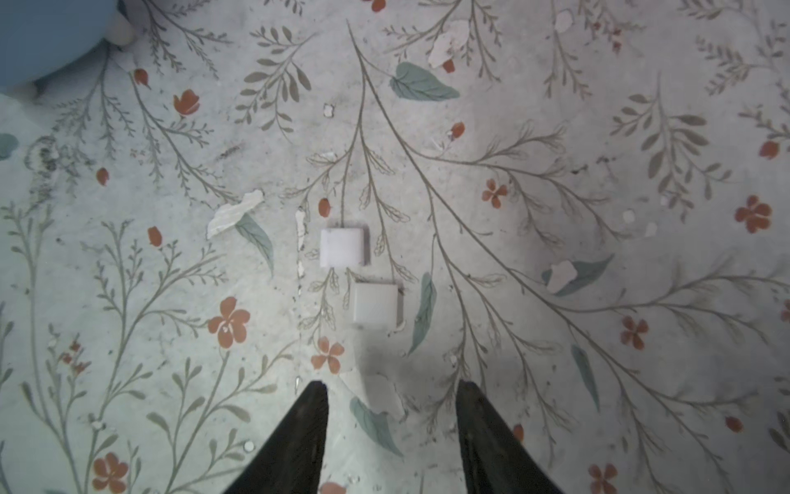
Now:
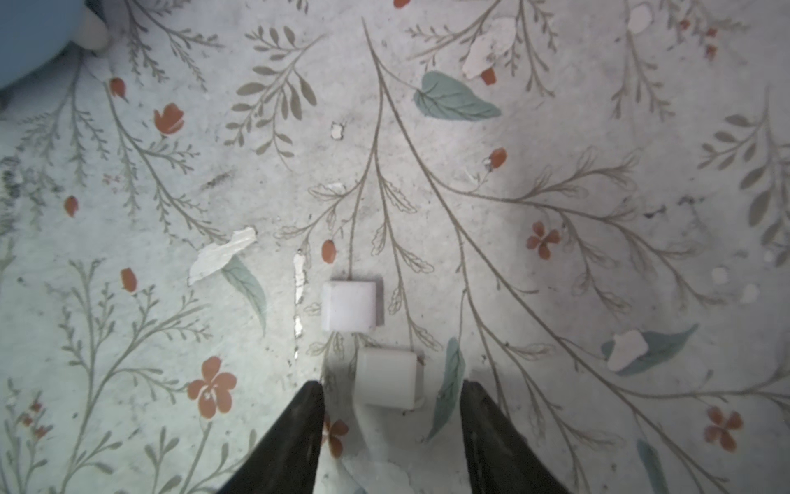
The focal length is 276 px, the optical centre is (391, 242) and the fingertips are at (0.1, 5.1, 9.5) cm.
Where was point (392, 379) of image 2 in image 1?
[379, 308]
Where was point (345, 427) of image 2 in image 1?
[342, 348]
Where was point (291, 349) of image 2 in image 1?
[295, 287]
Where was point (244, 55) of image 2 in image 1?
[250, 49]
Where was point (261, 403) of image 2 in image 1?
[271, 333]
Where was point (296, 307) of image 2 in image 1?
[298, 253]
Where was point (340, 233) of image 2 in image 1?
[333, 192]
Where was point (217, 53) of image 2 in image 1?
[226, 48]
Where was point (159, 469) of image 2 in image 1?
[185, 393]
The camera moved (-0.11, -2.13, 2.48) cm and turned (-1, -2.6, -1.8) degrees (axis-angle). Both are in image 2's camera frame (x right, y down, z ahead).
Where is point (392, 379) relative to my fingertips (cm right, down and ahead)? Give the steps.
In image 1: (379, 308)
Lens distortion: small
With the camera's turn undone = (379, 308) rotated by (1, 2.6, 1.8) degrees = (390, 303)
Disparity in y = 303 - 379 = -76 px
Pixels from centre = 303 - 242 = 61 px
Depth = (focal length * move down - pixels from centre * move ahead) / disparity = (276 * (-2.13) - 61 * 2.48) / (-76) = (-587.88 - 151.28) / (-76) = -739.16 / (-76) = 9.7 cm
Right of the camera: about 0.0 cm
Down from the camera: about 4.5 cm
Offset = (right, down, depth) - fingertips = (0.0, 4.5, 9.7) - (0.1, 5.1, 9.5) = (-0.1, -0.6, 0.2) cm
Is that point where the fingertips would close? yes
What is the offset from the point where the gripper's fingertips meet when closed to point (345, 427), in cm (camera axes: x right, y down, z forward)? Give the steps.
In image 1: (342, 348)
Lens distortion: small
With the camera's turn undone = (342, 348) rotated by (1, 2.6, 1.8) degrees = (352, 340)
Disparity in y = 340 - 427 = -87 px
Pixels from centre = 340 - 242 = 98 px
Depth = (focal length * move down - pixels from centre * move ahead) / disparity = (276 * (-2.13) - 98 * 2.48) / (-87) = (-587.88 - 243.04) / (-87) = -830.92 / (-87) = 9.6 cm
Right of the camera: about -1.6 cm
Down from the camera: about 6.0 cm
Offset = (right, down, depth) - fingertips = (-1.6, 6.0, 9.6) - (0.1, 5.1, 9.5) = (-1.7, 0.9, 0.1) cm
Is that point where the fingertips would close? yes
